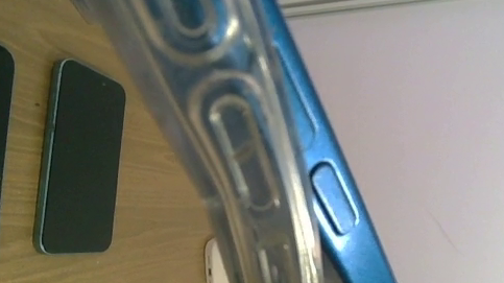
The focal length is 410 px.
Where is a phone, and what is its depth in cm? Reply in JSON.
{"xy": [86, 107], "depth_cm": 31.9}
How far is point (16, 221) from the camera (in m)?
0.27
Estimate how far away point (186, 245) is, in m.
0.48
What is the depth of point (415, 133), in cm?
70.9
